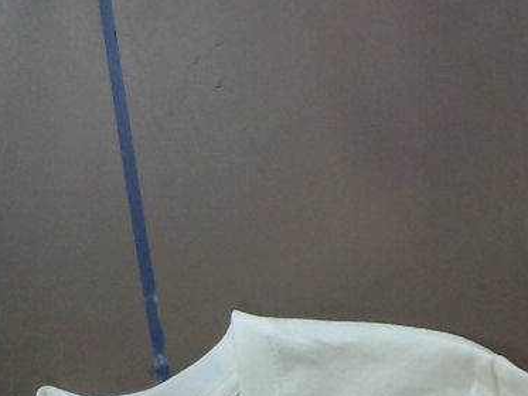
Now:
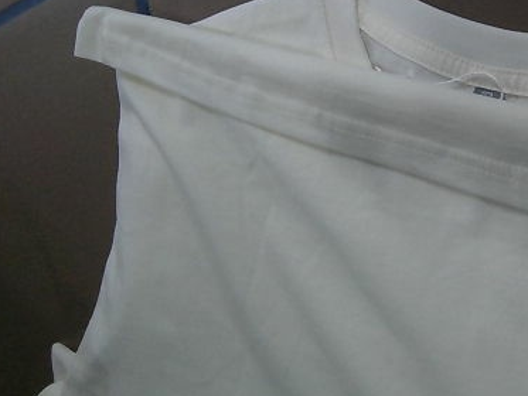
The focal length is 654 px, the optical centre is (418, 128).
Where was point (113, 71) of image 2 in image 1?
out of view
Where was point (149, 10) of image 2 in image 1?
out of view
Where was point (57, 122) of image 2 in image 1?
out of view
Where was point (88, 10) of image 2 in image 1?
out of view
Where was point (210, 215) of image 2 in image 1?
out of view
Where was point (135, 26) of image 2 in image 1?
out of view
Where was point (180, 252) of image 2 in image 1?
out of view
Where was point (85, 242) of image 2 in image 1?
out of view
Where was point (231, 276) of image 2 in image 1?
out of view
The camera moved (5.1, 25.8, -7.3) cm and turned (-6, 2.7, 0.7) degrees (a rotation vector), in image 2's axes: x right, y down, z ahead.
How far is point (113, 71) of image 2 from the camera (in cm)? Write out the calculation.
Match in image 1: out of view, so can't triangulate
Estimated depth ≈ 41.3 cm
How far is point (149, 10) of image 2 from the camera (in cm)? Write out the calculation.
Match in image 1: out of view, so can't triangulate
Estimated depth ≈ 39.9 cm
